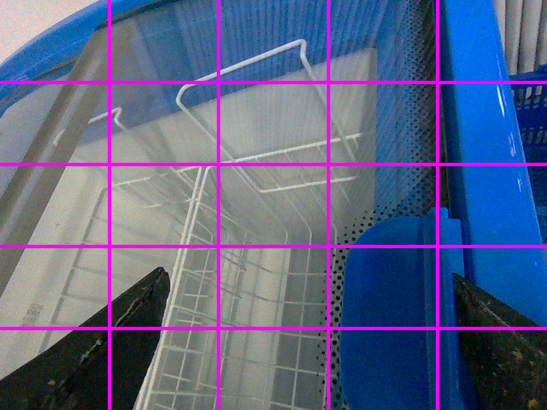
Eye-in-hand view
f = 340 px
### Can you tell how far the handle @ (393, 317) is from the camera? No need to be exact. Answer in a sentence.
The camera is 0.11 metres from the handle @ (393, 317).

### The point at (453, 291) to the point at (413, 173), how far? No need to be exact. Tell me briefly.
Roughly 0.07 metres.

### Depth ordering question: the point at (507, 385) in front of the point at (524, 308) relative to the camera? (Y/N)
Y.

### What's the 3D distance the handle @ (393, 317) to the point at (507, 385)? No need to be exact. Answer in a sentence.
I get 0.04 metres.

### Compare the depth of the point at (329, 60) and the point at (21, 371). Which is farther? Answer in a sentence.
The farther one is the point at (329, 60).

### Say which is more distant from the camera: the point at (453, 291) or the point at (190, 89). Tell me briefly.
The point at (190, 89), by depth.

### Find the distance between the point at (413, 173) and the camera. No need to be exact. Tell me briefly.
Roughly 0.15 metres from the viewpoint.

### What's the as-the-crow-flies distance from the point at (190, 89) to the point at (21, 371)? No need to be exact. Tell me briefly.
Looks like 0.31 metres.

